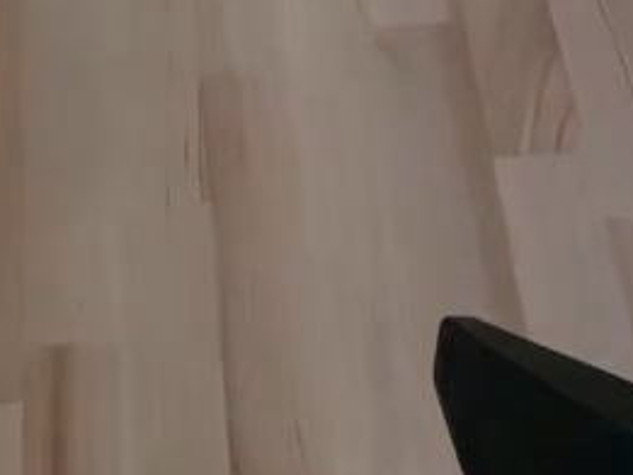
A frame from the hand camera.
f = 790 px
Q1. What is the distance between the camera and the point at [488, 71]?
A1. 43 cm

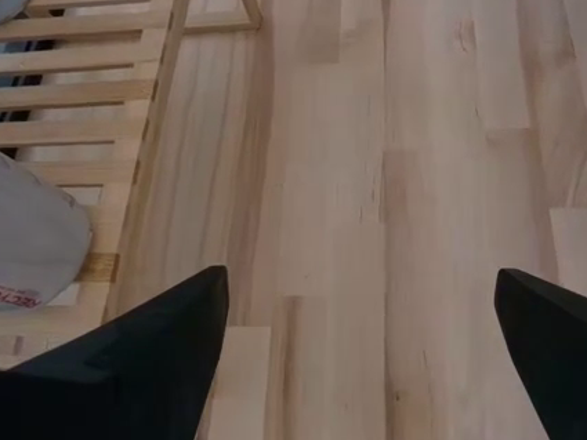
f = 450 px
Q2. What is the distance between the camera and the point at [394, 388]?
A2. 34 cm

